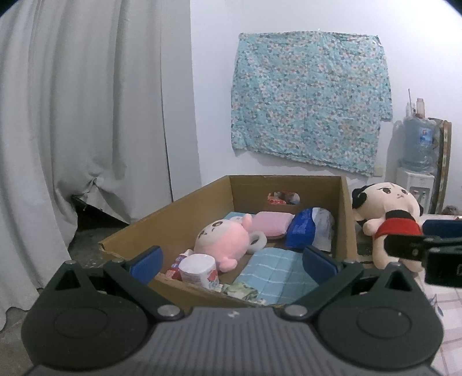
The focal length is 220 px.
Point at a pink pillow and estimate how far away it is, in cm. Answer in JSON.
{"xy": [271, 224], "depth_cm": 42.4}
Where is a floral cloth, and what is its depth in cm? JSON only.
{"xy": [309, 98], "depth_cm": 149.2}
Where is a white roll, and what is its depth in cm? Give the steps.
Position in the image: (199, 269)
Edges: (180, 275), (216, 269)
Apparent size = √((216 − 180)² + (275 − 269)²) = 36 px
Physical size ≈ 4.5 cm
Distance = focal length × physical size / apparent size = 220 × 4.5 / 36 = 27.5 cm
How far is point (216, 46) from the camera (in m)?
1.592
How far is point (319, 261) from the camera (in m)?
0.104
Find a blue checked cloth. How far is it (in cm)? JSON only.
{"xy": [277, 272], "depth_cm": 29.9}
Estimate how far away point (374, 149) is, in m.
1.366
